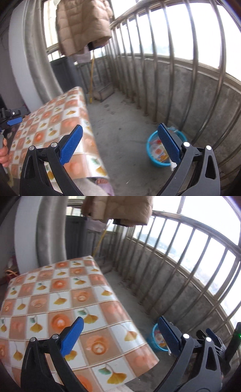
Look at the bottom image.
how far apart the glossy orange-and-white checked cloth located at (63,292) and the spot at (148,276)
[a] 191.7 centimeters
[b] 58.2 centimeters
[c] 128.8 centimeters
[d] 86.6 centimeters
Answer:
[d]
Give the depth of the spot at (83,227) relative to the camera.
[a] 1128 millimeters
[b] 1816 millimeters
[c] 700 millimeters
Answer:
[c]
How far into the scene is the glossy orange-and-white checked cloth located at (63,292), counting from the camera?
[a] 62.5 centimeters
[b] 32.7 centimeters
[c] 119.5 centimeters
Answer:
[b]
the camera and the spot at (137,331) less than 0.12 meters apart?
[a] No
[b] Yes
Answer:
[a]
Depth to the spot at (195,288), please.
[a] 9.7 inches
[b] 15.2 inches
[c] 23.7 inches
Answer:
[c]
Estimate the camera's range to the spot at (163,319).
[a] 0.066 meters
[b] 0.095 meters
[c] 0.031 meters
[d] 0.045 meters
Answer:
[b]
